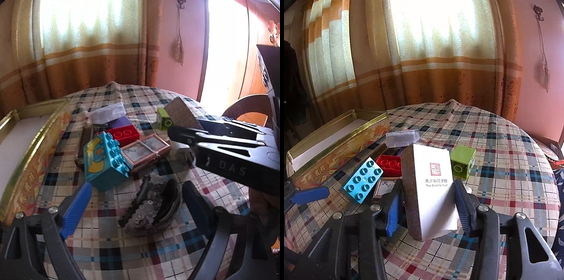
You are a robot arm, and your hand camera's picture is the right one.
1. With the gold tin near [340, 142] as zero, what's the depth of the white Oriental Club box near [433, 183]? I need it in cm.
-12.2
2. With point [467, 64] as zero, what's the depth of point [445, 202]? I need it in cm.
-46.0
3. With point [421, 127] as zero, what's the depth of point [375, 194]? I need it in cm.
-18.4
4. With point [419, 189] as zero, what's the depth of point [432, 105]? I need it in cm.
36.8
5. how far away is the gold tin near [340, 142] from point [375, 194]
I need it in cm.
13.4
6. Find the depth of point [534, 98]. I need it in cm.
55.2
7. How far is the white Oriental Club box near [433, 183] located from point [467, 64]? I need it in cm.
65.0
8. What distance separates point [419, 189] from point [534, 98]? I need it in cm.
84.9
